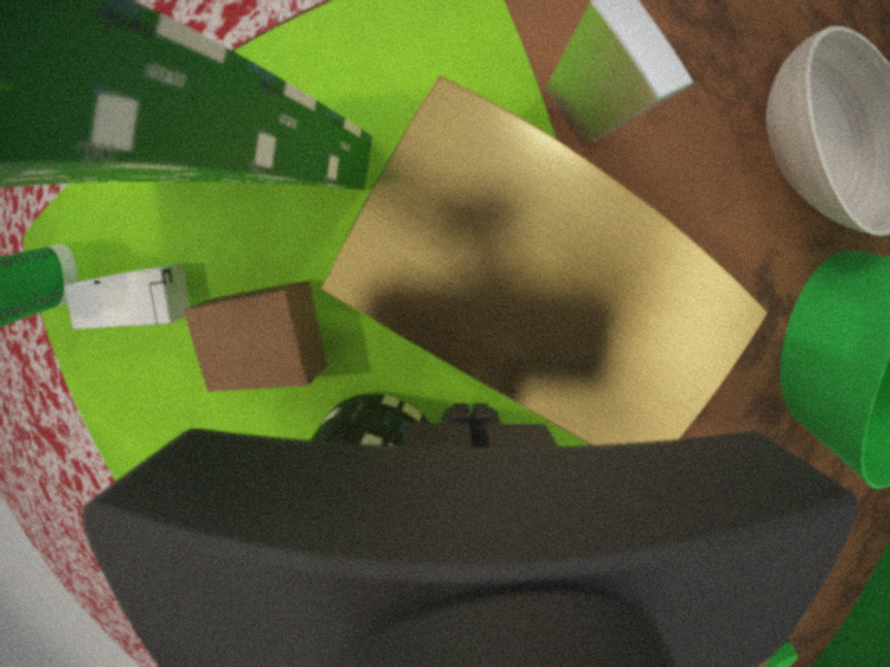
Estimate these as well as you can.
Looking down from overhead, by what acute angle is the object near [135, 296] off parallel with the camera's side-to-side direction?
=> 3°.
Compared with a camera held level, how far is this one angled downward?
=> 72°.
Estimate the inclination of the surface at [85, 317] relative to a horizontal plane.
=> 0°.
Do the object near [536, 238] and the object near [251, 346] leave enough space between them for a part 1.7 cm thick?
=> Yes.
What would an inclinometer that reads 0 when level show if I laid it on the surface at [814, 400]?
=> 89°.
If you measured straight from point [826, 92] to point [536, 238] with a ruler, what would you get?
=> 24.3 cm.
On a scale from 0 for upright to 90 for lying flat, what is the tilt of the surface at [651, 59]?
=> 90°.
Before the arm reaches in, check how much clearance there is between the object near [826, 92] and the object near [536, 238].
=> 7.4 cm.
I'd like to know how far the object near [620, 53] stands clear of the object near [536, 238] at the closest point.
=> 1.9 cm.
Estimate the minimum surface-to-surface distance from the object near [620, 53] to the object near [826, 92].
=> 9.3 cm.
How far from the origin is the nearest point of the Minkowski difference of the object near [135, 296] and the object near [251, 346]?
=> 2.0 cm.
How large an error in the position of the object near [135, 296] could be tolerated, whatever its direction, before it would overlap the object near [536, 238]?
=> 12.0 cm.
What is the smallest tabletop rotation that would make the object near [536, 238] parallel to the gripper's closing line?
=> 29°.
